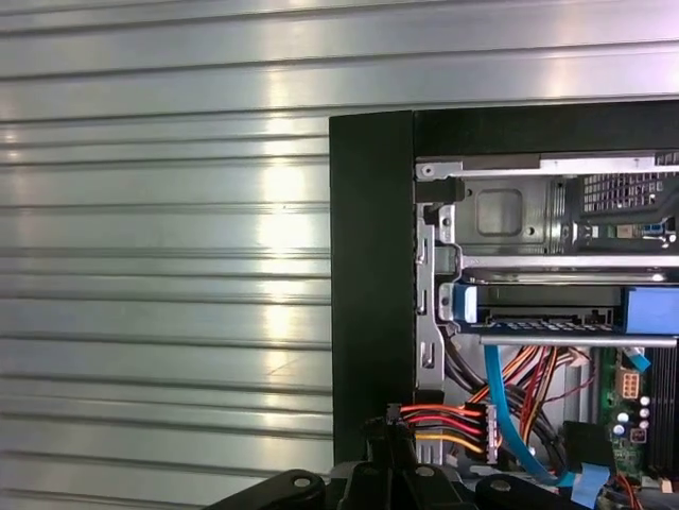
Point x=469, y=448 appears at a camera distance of 0.18 meters.
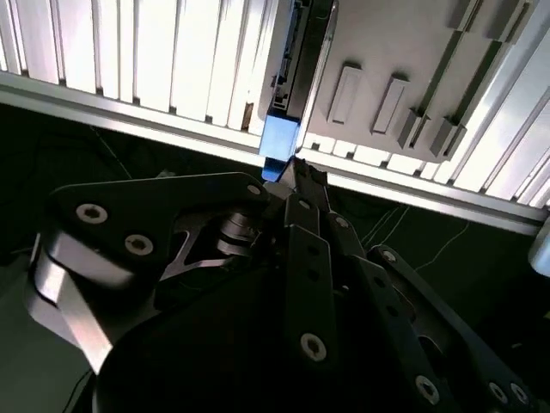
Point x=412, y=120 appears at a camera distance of 0.32 meters.
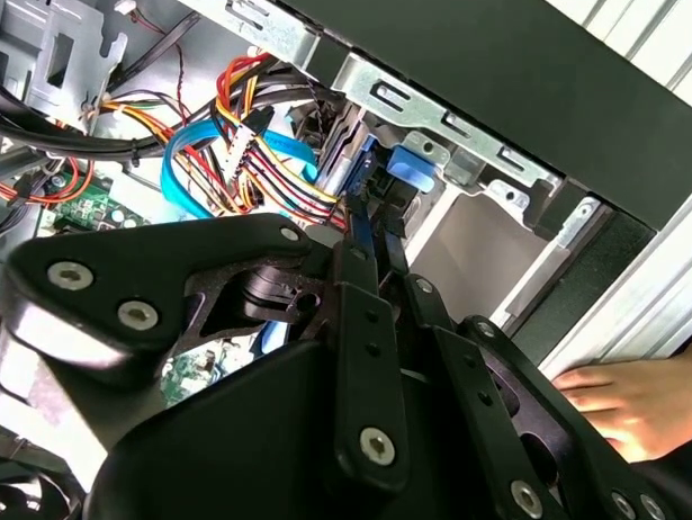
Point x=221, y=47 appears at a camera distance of 0.27 meters.
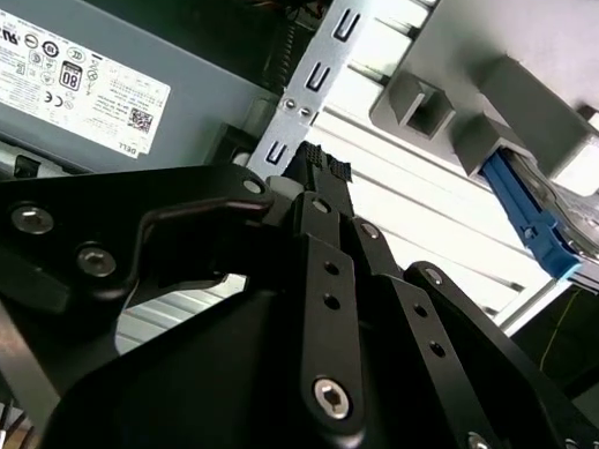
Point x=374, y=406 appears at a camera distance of 0.08 meters.
